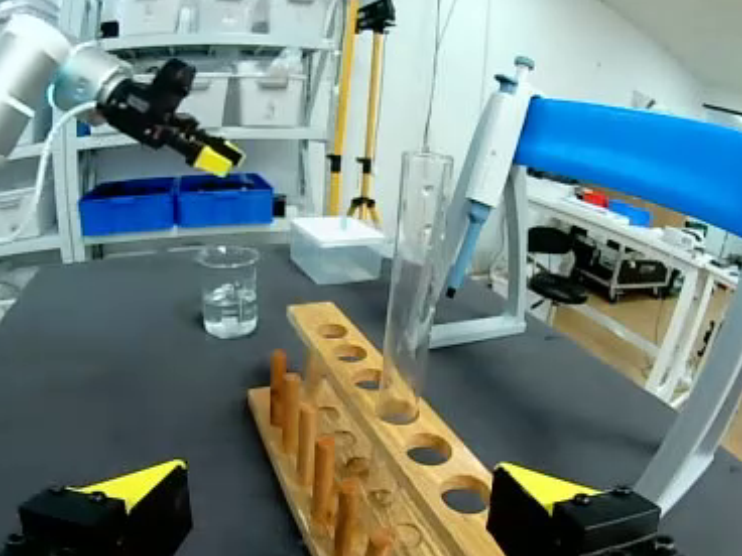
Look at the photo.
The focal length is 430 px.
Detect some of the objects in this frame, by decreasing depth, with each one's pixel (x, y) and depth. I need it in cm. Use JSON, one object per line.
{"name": "black office chair", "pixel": [553, 289], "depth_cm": 190.0}
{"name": "blue plastic bin", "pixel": [240, 198], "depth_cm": 169.2}
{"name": "white storage bin", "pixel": [267, 99], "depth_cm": 156.6}
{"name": "blue plastic bin", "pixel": [132, 206], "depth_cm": 154.3}
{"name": "white storage bin", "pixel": [329, 250], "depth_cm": 56.8}
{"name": "glass beaker", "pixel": [228, 272], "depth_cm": 40.2}

